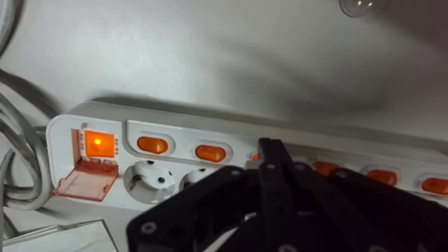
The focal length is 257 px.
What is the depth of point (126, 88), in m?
0.207
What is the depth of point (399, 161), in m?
0.185
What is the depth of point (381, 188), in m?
0.110
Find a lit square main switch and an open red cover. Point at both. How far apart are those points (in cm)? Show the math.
Lit square main switch: at (99, 144), depth ≈ 18.7 cm
Open red cover: at (89, 180), depth ≈ 18.2 cm
Difference in the image plane ≈ 2.6 cm
Depth difference = 18.7 - 18.2 = 0.5 cm
Total distance = √(difference in the image plane² + depth difference²) = √(2.6² + 0.5²) = 2.6 cm
